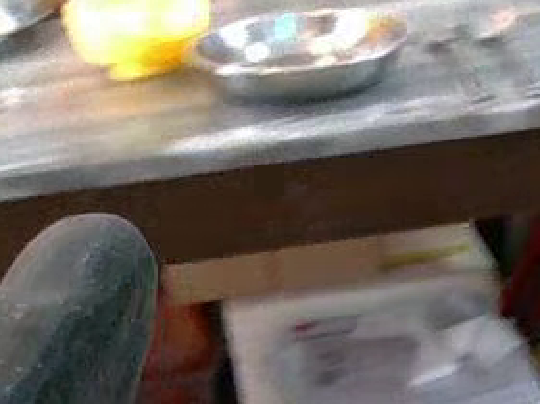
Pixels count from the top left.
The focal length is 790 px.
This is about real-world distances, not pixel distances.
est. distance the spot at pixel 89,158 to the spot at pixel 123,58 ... 14.3 cm
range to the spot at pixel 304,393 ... 94.8 cm
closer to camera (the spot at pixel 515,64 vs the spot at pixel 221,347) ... the spot at pixel 515,64
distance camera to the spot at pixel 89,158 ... 48.4 cm
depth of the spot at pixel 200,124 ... 51.6 cm
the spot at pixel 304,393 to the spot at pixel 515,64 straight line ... 53.2 cm
